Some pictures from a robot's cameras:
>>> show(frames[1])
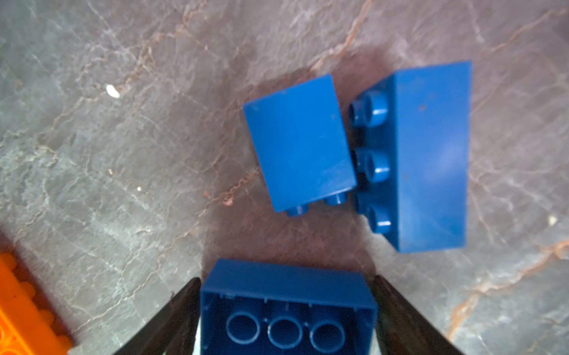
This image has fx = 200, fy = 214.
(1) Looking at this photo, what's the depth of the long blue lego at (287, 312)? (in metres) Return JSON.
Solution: {"result_m": 0.078}
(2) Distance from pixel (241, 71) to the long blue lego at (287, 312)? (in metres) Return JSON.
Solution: {"result_m": 0.090}
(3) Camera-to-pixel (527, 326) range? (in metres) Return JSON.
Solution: {"result_m": 0.099}
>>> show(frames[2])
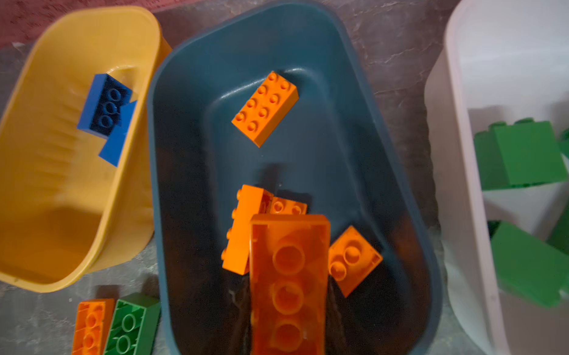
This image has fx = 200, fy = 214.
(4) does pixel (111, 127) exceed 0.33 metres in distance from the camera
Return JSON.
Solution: {"result": false}
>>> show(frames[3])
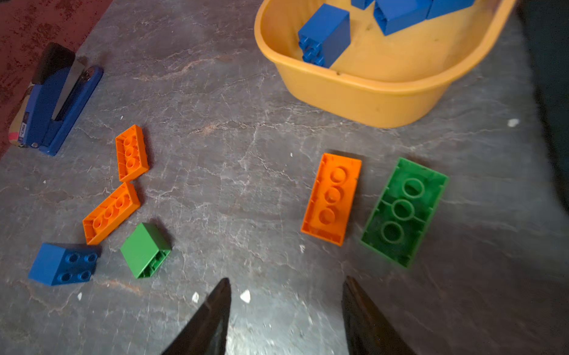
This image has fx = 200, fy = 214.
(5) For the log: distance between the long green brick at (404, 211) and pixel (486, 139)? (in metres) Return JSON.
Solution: {"result_m": 0.087}
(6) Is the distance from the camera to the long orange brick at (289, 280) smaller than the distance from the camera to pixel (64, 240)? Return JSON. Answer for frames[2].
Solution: {"result": true}
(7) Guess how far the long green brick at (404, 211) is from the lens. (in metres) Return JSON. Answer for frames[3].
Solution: {"result_m": 0.141}
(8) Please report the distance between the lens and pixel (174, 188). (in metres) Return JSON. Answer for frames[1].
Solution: {"result_m": 0.092}
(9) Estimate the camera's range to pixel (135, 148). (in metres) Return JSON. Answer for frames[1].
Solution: {"result_m": 0.090}
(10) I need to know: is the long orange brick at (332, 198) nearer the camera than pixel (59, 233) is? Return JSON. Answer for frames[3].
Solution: {"result": true}
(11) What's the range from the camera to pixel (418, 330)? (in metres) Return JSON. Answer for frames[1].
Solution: {"result_m": 0.064}
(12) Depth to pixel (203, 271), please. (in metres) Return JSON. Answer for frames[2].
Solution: {"result_m": 0.169}
